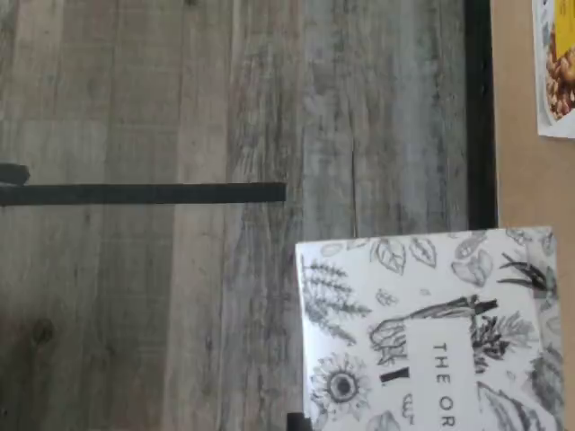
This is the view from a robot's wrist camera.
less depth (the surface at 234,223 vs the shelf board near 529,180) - the shelf board near 529,180
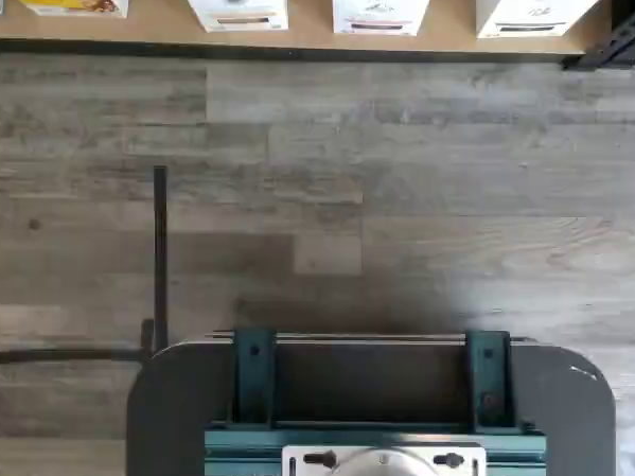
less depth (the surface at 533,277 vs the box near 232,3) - the box near 232,3
